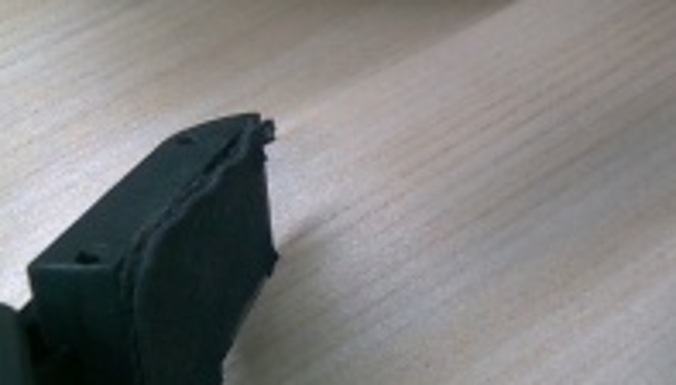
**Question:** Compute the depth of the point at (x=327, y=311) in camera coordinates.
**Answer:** 10.6 cm.

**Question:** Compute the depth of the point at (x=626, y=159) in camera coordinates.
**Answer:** 10.7 cm.

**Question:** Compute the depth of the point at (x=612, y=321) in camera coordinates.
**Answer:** 9.8 cm.

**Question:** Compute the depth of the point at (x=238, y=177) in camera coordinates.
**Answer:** 8.6 cm.

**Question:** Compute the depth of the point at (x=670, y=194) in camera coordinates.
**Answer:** 10.3 cm.

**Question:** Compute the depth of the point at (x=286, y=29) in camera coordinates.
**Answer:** 12.6 cm.

